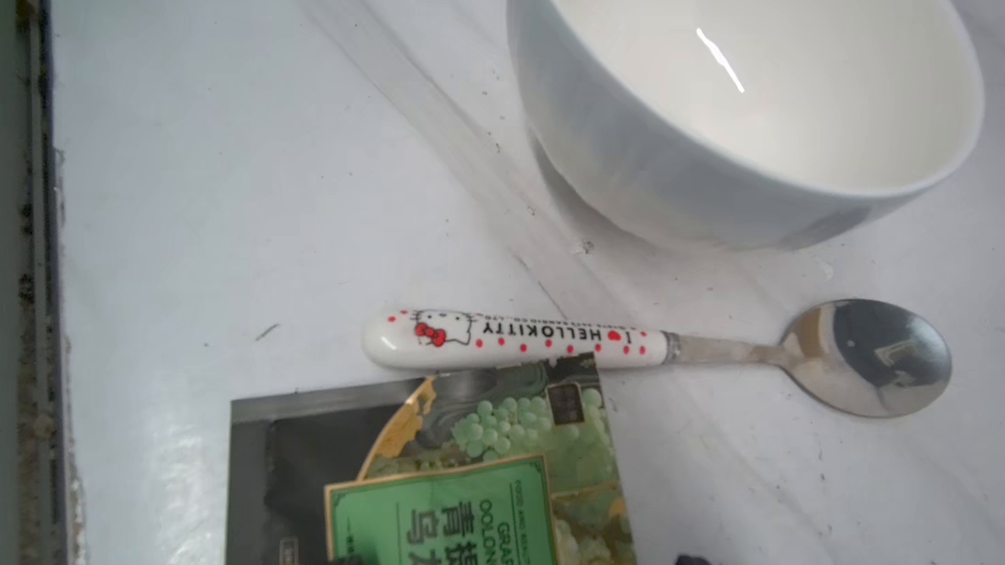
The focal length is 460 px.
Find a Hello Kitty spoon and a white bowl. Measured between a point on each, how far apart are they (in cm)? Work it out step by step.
Hello Kitty spoon: pixel (518, 337), depth ≈ 12.0 cm
White bowl: pixel (592, 156), depth ≈ 10.2 cm
Gap in the image plane ≈ 4.1 cm
Depth gap = 12.0 - 10.2 = 1.8 cm
Total distance = sqrt(gap in the image plane^2 + depth gap^2) = sqrt(4.1^2 + 1.8^2) = 4.5 cm
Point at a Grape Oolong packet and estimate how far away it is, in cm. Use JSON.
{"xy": [447, 516], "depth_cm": 10.2}
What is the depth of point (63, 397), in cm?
10.2
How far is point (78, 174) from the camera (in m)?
0.121
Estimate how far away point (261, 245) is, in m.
0.125
